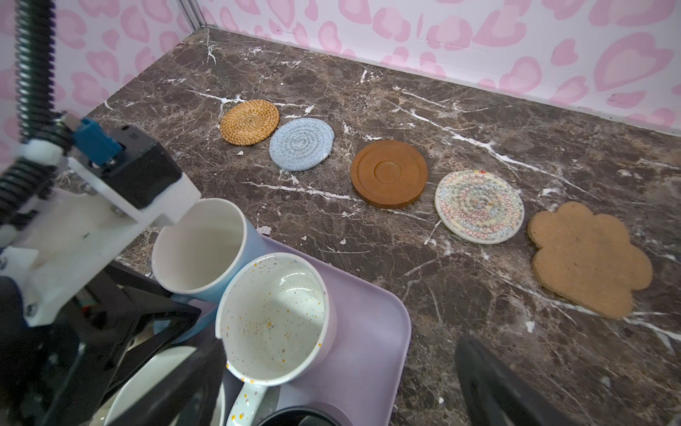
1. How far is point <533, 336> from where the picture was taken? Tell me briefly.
Relative to the camera, point <533, 336> sits at a depth of 24.5 cm.
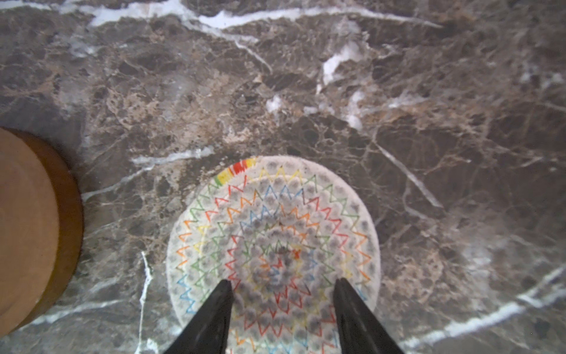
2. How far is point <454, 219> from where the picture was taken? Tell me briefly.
Relative to the camera, point <454, 219> sits at a depth of 10.1 cm.
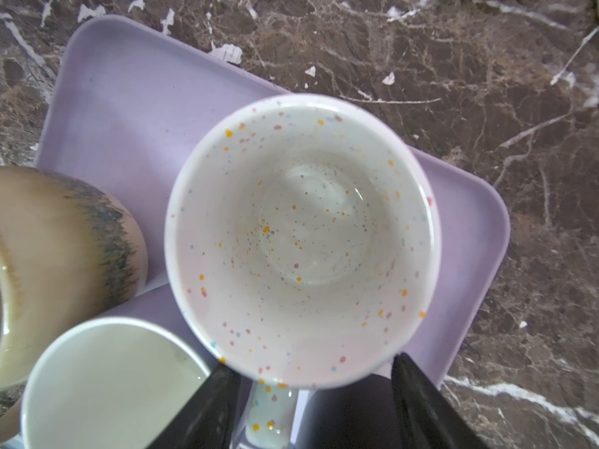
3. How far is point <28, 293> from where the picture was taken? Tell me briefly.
Relative to the camera, point <28, 293> sits at a depth of 10.6 cm.
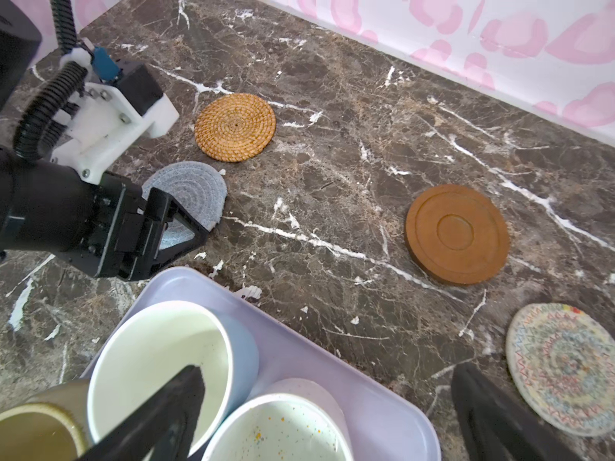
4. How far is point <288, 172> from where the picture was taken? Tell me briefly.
Relative to the camera, point <288, 172> sits at a depth of 32.6 cm.
